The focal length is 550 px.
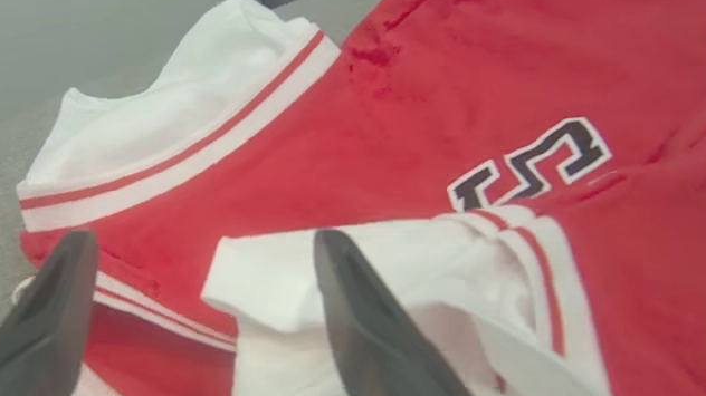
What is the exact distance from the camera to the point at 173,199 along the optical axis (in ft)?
0.60

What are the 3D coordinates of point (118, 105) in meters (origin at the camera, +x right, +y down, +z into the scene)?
(-0.092, -0.037, 0.205)

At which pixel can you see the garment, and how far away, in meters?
[617,116], 0.225 meters

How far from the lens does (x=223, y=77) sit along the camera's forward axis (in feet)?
0.71

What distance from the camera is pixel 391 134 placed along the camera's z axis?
8.66 inches

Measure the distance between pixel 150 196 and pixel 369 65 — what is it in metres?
0.12

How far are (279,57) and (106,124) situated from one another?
0.07m

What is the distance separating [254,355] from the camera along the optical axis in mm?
131

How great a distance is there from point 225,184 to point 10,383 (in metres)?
0.13

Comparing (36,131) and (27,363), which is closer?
(27,363)

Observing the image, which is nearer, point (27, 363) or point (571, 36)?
point (27, 363)

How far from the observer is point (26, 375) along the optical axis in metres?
0.07

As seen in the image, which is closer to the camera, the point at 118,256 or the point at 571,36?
the point at 118,256

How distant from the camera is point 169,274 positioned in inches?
6.56

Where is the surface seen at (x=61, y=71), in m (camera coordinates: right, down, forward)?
(-0.288, -0.129, 0.504)

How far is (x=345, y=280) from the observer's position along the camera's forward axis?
0.09m

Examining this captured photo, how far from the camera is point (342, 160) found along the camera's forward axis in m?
0.20

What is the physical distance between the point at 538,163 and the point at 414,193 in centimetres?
4.4
